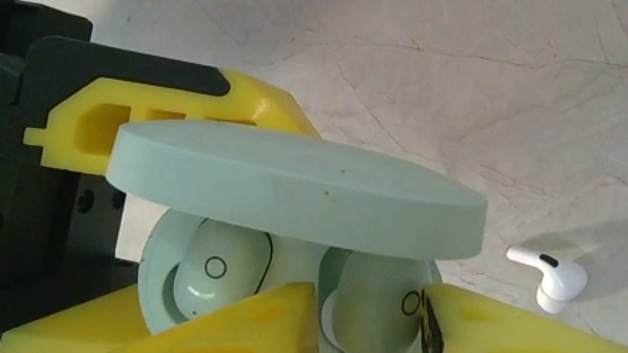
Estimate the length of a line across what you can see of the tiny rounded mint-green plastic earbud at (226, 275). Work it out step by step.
Physical size ≈ 1.5 cm
Edge pixels: (181, 261), (258, 286)
Apparent size = √((258 - 181)² + (286 - 261)²) = 81 px
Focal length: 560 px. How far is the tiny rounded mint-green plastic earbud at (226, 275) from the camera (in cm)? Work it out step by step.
Distance from the camera = focal length · physical size / apparent size = 560 · 1.5 / 81 = 10.4 cm
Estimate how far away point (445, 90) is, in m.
0.266
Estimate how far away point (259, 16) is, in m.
0.327
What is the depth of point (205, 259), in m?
0.100
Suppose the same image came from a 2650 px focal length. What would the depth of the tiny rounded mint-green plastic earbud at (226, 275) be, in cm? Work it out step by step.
Distance from the camera = focal length · physical size / apparent size = 2650 · 1.5 / 81 = 49.1 cm
